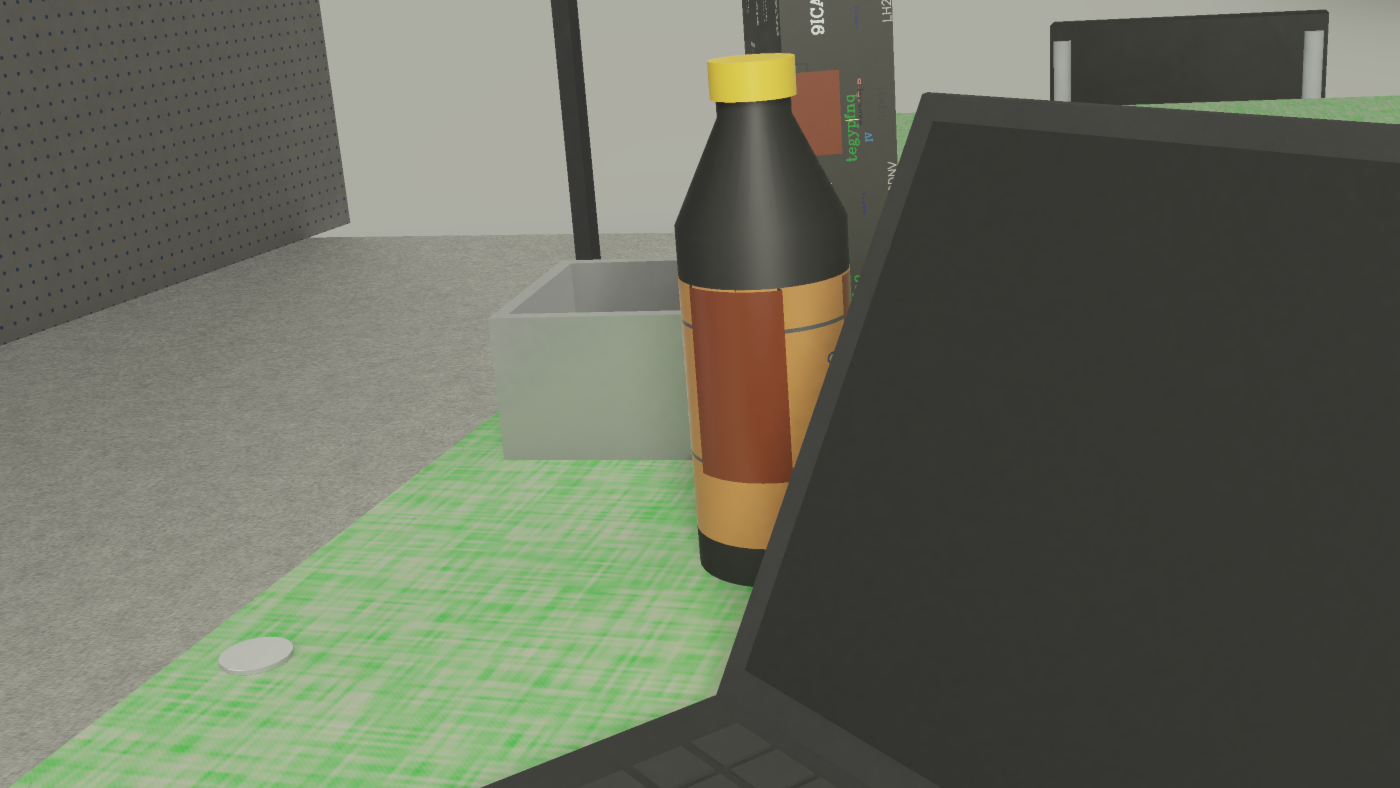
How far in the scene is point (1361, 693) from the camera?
0.303 metres

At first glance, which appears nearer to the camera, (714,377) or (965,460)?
(965,460)

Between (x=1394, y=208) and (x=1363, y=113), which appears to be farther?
(x=1363, y=113)

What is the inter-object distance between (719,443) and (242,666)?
17.8cm

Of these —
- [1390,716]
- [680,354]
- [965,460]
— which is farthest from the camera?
[680,354]

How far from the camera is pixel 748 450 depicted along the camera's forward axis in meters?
0.534

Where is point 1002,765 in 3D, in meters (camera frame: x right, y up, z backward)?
(0.072, -0.089, -0.366)

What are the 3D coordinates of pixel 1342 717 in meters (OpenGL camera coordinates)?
(0.128, -0.064, -0.305)

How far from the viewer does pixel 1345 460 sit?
0.318 metres

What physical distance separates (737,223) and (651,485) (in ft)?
0.582

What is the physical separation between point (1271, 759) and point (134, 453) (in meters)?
3.422

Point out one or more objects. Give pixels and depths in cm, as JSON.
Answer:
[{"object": "bottle", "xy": [755, 305], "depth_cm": 51.7}]

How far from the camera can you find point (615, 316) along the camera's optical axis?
671mm

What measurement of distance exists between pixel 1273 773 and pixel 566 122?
3495mm

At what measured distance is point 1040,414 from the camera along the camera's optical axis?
384mm

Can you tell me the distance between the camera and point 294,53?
5.761 meters

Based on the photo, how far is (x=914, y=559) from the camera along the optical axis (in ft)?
1.327

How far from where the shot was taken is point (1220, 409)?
0.344 meters
